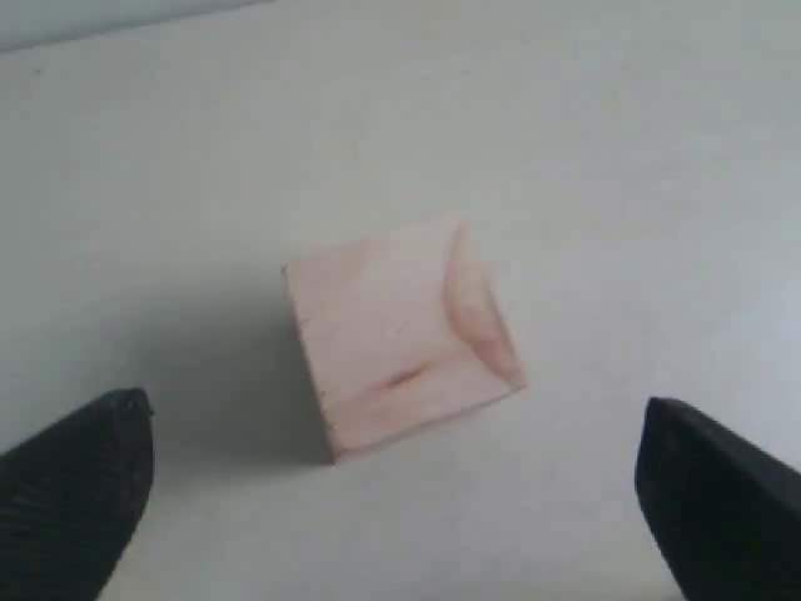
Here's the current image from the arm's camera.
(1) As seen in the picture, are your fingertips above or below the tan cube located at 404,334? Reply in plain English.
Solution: The fingertips appear below the tan cube located at 404,334 in the picture.
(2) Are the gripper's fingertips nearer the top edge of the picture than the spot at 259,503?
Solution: Yes.
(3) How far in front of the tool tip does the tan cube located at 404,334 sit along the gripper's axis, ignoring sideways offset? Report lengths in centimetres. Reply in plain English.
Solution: Looks like 6.7 cm.
